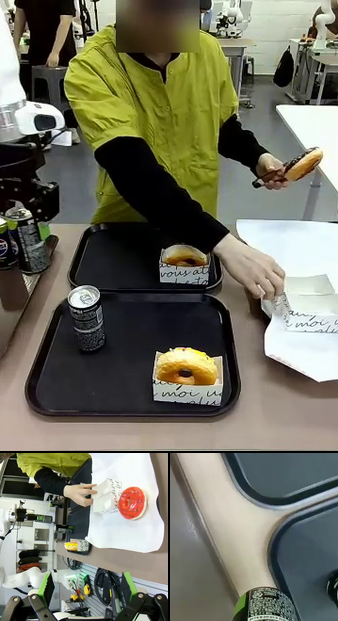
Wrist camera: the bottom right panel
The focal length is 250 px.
Along the viewing direction, how far away is the surface at (x=183, y=563)? Give it in centimetres.
Roughly 32.5 cm
how far away is the surface at (x=274, y=578) from the camera in this shot
Give it in centimetres.
Roughly 32.6 cm
From this vantage point, how far off is the surface at (x=242, y=580)? Give it in centimetres.
Roughly 33.2 cm
Work out how far the surface at (x=291, y=514) is from the camera's viewpoint. Give it in centimetres.
Roughly 31.5 cm
How far do you reckon the surface at (x=274, y=578) is from the surface at (x=242, y=580)? Give it in centimetres.
Roughly 4.2 cm
Does the surface at (x=281, y=512) sit beyond the 20 cm mark from the camera?
Yes
How far is the surface at (x=197, y=531) from me, looking through this camera? Give it in centimetres.
Roughly 31.7 cm
